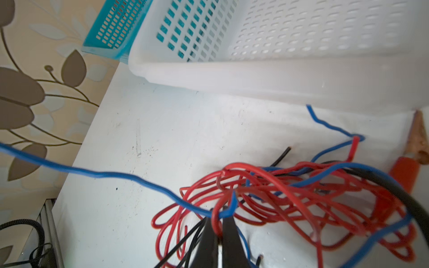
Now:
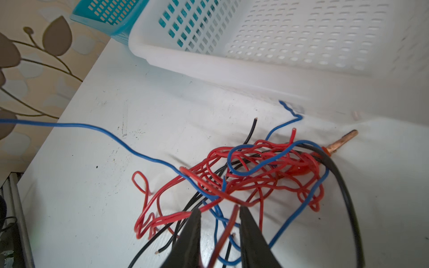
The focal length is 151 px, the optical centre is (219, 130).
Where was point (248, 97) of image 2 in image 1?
[259, 99]
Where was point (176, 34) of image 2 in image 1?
[175, 46]
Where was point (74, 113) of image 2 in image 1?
[94, 137]
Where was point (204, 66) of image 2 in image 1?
[204, 75]
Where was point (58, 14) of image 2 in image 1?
[72, 48]
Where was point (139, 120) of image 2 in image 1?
[151, 137]
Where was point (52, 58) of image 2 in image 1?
[71, 89]
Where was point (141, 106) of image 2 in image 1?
[152, 123]
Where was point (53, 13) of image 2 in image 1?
[67, 48]
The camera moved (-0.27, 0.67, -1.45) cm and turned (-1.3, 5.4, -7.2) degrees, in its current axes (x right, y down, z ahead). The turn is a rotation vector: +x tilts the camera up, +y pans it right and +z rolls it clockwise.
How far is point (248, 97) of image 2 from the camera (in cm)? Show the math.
Same point in image 1: (259, 99)
Lens distortion: small
With the camera's turn undone = (259, 99) rotated by (1.3, -5.4, 7.2) degrees = (248, 100)
Shift in y = 100 - 97 = 3 px, too small to triangulate
Depth by eye ≈ 20.0 cm
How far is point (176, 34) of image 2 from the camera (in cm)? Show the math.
Same point in image 1: (175, 46)
Lens distortion: small, but non-square pixels can throw off triangulation
Depth by eye ≈ 19.3 cm
